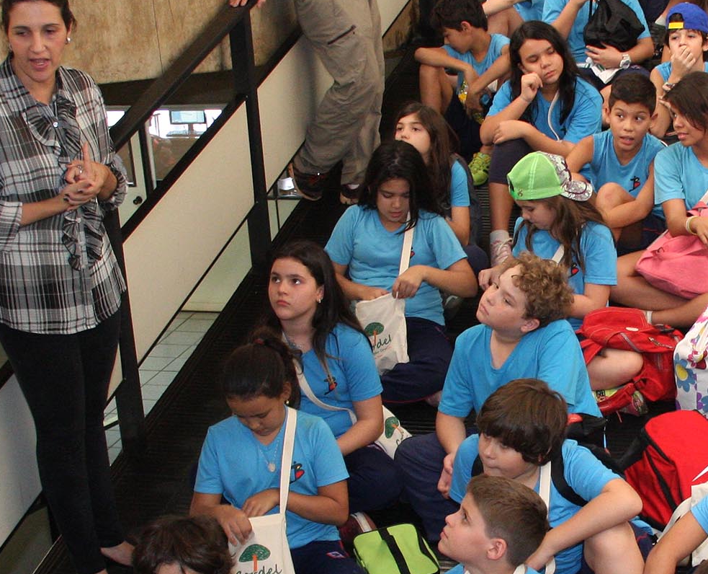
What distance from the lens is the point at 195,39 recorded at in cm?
527

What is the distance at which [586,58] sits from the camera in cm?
757

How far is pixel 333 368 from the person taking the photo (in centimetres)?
473

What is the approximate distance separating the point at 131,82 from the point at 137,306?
2459 mm

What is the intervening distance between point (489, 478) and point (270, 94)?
2.88 m

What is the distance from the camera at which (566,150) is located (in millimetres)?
6388

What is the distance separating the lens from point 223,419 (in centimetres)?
495

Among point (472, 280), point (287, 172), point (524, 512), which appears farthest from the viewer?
point (287, 172)

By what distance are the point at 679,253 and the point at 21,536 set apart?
4.29m

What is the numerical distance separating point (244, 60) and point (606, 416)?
6.44ft

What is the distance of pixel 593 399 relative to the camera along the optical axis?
4546 millimetres

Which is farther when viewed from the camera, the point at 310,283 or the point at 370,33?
the point at 370,33

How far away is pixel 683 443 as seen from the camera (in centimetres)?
425

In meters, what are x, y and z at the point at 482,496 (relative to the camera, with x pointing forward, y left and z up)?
(3.45, -0.30, -0.49)

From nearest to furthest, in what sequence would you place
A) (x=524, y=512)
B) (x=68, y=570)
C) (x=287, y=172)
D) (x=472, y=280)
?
(x=524, y=512), (x=68, y=570), (x=472, y=280), (x=287, y=172)

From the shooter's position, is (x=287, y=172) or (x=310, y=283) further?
(x=287, y=172)

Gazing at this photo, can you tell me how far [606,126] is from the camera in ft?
21.5

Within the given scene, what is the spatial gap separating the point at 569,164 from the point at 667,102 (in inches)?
19.3

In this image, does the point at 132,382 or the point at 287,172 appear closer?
the point at 132,382

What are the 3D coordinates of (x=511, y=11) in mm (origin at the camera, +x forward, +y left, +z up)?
(7769, -826, 1435)

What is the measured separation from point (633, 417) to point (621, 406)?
9 cm

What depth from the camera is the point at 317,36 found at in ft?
20.3

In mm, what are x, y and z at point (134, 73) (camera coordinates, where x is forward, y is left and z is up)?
(5482, 802, 775)
